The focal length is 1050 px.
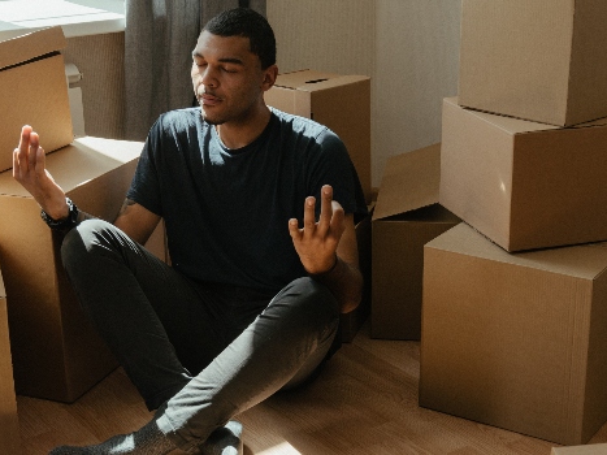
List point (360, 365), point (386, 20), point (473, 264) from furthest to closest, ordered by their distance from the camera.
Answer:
point (386, 20) > point (360, 365) > point (473, 264)

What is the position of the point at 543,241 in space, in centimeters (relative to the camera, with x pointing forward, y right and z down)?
(200, 46, 3)

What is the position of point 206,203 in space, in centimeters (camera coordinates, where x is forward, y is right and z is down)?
(216, -20, -5)

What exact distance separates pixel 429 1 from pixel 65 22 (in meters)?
1.02

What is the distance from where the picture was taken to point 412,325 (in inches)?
97.5

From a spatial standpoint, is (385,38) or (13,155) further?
(385,38)

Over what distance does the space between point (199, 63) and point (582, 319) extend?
34.9 inches

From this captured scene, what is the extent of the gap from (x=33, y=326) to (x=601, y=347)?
114 cm

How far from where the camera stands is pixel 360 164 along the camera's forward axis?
2.64 meters

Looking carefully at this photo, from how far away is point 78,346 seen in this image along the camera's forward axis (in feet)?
7.23

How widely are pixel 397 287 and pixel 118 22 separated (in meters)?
0.97

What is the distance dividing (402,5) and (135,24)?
0.84m

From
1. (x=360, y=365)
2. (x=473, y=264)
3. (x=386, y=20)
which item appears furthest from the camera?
(x=386, y=20)

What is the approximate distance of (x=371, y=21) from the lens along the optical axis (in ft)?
10.3

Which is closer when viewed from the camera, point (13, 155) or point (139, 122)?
point (13, 155)

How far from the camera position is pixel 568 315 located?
1.94 meters

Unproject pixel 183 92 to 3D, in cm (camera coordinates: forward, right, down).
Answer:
(269, -30, -34)

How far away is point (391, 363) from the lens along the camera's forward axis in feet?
7.80

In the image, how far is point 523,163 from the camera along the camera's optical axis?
1930 mm

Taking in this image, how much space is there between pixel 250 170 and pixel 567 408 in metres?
0.78

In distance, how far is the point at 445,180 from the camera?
88.5 inches

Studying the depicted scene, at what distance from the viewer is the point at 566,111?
6.27 ft
